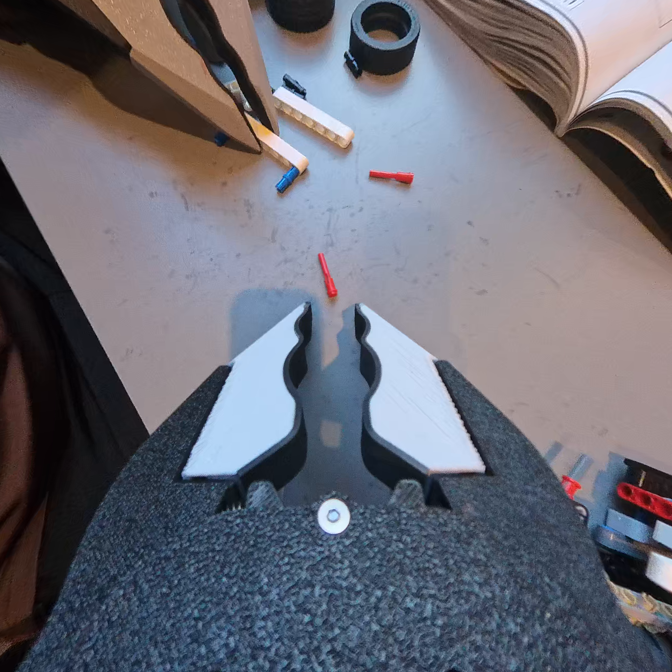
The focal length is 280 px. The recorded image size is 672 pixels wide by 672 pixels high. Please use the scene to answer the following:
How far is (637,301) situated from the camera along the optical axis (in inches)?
6.41

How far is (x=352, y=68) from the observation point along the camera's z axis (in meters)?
0.18

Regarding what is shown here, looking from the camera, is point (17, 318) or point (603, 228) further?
point (17, 318)

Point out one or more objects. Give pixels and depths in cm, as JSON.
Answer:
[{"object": "red pin", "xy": [328, 276], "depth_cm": 15.6}]

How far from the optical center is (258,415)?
3.00 inches

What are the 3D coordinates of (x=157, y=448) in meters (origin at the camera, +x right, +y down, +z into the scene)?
(-0.043, 0.027, 0.067)

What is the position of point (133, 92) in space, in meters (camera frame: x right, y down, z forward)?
(-0.125, -0.149, 0.173)

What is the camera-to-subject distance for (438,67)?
0.18m

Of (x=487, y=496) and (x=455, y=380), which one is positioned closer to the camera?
(x=487, y=496)

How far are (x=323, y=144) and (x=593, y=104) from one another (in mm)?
150

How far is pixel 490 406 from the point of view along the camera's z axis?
0.08 meters

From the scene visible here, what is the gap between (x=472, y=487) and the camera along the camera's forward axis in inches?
2.38

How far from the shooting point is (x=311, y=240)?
0.16 metres

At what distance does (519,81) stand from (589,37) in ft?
0.11

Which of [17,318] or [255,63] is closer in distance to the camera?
[255,63]

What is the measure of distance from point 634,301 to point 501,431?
0.16 metres

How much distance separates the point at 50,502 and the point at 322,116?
0.34 metres

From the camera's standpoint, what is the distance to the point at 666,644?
0.11 m
